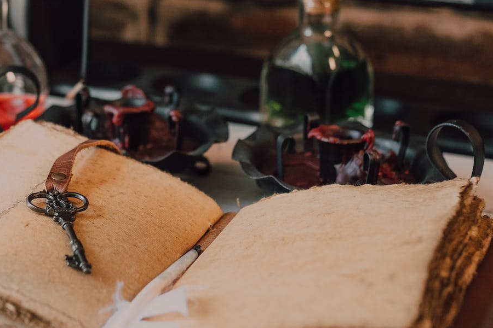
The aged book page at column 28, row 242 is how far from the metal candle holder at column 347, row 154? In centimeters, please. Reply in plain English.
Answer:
Between the metal candle holder at column 347, row 154 and the aged book page at column 28, row 242, the distance is 21.2 cm.
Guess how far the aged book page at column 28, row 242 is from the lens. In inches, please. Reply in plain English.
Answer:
Seen from the camera, the aged book page at column 28, row 242 lies at a depth of 30.1 in.
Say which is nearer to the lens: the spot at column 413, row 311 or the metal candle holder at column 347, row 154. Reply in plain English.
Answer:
Between the metal candle holder at column 347, row 154 and the spot at column 413, row 311, the nearer to the camera turns out to be the spot at column 413, row 311.
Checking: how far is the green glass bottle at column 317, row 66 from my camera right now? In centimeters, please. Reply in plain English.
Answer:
The green glass bottle at column 317, row 66 sits 97.7 cm from the camera.
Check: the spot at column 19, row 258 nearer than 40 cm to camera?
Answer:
No
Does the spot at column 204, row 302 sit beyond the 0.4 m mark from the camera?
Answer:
Yes
